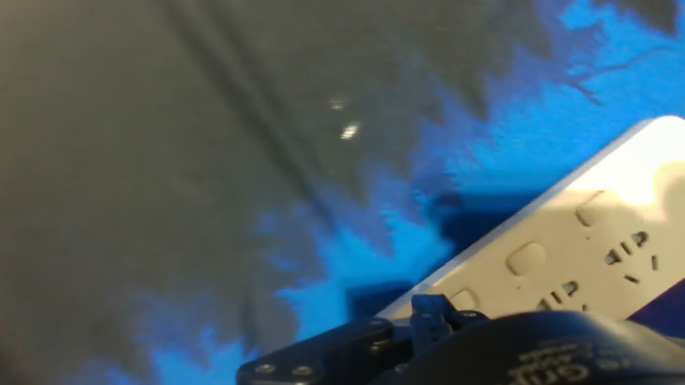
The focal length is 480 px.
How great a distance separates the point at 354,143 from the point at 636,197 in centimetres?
14.4

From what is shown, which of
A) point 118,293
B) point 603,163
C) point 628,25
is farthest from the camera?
point 118,293

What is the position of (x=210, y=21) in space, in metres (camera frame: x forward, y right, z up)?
(0.267, -0.077, 0.095)

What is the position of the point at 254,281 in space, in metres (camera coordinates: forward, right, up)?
(0.280, -0.055, -0.051)

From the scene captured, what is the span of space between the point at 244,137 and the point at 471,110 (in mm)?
127

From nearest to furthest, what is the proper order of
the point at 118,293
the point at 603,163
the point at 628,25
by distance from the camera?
1. the point at 603,163
2. the point at 628,25
3. the point at 118,293

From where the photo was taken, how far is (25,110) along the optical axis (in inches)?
10.90

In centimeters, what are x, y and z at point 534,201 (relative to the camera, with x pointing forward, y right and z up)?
(26.1, 10.0, -0.4)

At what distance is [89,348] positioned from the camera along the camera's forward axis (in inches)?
11.39

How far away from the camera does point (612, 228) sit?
9.39 inches

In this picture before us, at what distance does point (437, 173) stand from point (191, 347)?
0.575 ft

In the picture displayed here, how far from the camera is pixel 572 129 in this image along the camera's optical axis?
0.265 meters

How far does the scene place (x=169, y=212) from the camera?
0.915 ft

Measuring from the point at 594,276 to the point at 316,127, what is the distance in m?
0.163

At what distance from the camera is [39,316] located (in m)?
0.289

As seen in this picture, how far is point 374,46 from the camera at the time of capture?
0.870 ft

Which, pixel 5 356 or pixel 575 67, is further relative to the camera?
pixel 5 356

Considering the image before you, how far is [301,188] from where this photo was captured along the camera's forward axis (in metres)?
0.274

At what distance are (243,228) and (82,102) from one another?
11.5cm

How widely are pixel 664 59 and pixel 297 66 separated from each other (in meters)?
0.198

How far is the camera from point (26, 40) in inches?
10.74

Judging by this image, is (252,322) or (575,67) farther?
(252,322)
